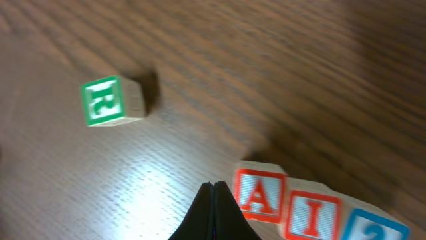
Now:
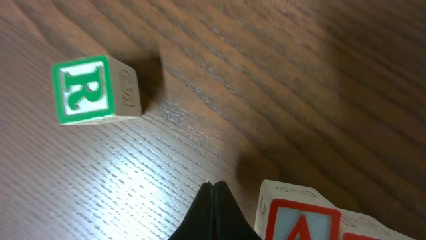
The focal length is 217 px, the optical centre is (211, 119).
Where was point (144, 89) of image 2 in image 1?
[146, 98]
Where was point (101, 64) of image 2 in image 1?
[115, 81]
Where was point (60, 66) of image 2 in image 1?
[85, 86]
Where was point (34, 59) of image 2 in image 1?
[65, 81]
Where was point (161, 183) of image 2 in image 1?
[162, 167]
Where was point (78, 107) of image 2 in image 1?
[99, 113]
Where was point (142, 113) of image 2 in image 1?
[145, 115]
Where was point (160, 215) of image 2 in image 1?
[163, 192]
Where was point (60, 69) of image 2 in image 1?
[86, 88]
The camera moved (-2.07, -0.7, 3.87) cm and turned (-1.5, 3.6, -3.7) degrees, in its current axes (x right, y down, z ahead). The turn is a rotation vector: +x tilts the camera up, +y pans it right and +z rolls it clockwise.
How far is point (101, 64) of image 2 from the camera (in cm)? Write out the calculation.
Match in image 1: (115, 81)
Lens distortion: small
Corrected for the turn = (115, 81) rotated by (1.5, -3.6, 3.7) degrees = (101, 67)
Disparity in y = 67 - 64 = 3 px, too small to triangulate
Depth: about 10.0 cm
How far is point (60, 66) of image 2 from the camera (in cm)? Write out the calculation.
Match in image 1: (85, 86)
Lens distortion: small
Corrected for the turn = (85, 86) rotated by (1.5, -3.6, 3.7) degrees = (68, 70)
Disparity in x = 68 - 60 = 8 px, too small to triangulate
Depth: about 10.2 cm
